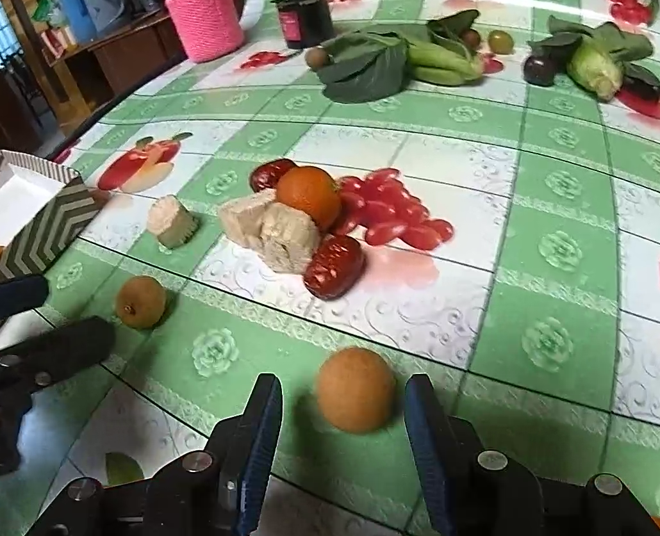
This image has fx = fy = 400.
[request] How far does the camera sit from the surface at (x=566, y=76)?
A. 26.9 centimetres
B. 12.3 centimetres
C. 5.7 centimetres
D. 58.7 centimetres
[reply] A.
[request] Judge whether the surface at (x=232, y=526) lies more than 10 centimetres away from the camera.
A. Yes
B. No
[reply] B.
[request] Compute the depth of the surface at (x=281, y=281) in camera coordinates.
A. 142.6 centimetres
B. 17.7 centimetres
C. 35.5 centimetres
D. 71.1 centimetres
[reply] B.
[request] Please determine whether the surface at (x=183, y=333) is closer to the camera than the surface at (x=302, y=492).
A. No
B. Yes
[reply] A.
